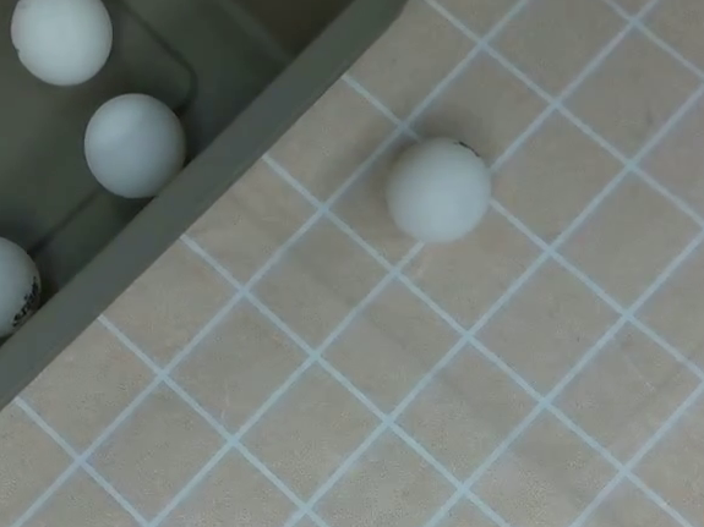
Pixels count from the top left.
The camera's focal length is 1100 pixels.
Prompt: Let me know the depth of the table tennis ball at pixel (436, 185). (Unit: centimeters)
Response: 42.1 cm

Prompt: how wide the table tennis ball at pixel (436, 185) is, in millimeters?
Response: 40 mm

